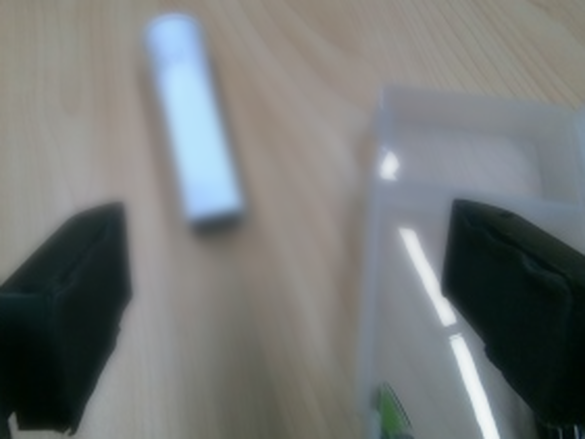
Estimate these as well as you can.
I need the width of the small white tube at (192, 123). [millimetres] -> ~19 mm
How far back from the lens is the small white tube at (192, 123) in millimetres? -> ~165 mm
